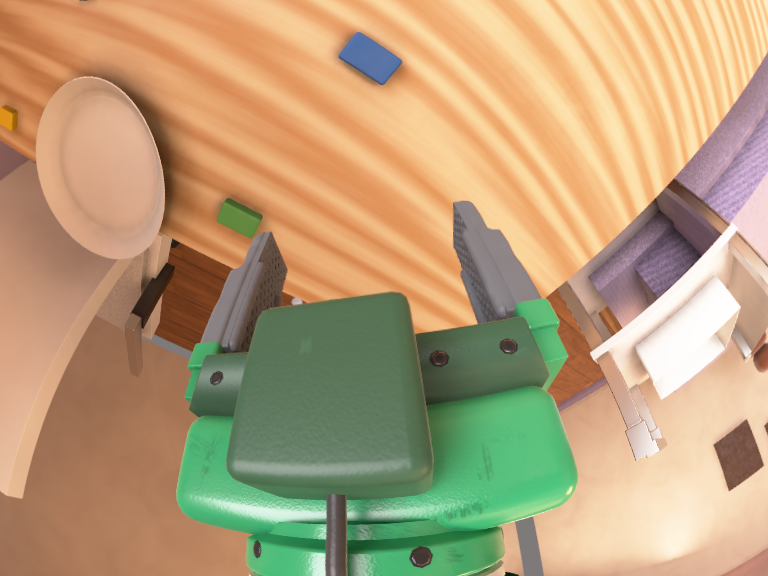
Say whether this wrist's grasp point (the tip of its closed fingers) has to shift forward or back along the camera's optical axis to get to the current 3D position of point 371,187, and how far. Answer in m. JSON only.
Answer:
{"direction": "forward", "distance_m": 0.165}

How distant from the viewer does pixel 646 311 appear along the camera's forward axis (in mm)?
391

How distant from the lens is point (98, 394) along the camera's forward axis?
1180 mm

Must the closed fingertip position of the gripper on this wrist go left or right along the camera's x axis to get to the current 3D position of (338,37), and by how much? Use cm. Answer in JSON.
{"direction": "left", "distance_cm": 3.2}

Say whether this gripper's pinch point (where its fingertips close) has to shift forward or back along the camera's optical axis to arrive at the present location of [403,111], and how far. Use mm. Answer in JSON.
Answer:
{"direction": "forward", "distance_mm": 108}

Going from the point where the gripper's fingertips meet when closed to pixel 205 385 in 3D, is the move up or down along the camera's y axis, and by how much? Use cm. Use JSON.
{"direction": "down", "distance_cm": 5.5}

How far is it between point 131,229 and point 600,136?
0.642 m

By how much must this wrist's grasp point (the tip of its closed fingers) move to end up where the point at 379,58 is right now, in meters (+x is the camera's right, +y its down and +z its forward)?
(0.006, -0.180, 0.057)

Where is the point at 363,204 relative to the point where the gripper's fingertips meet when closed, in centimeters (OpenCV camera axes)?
(-1.3, -6.9, 18.0)

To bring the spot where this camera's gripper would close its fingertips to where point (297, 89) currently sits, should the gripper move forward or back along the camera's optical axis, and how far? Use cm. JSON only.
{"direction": "forward", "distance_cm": 8.3}

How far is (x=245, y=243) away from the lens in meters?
0.358

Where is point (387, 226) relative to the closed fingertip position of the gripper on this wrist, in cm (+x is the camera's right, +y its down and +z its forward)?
(1.5, -4.8, 20.2)

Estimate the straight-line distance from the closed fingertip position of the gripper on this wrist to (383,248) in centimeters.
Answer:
22.6

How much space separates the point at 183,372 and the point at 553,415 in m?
2.289

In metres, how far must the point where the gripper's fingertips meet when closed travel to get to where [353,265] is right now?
0.242

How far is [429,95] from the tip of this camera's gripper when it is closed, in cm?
19.9

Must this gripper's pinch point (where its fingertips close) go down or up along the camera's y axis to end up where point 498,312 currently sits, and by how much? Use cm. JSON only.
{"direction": "down", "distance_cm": 3.5}

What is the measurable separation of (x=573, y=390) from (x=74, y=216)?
3.704 m

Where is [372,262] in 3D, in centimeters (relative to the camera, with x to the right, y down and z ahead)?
(-1.5, -3.4, 39.5)

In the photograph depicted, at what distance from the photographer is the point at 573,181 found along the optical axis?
1.043ft
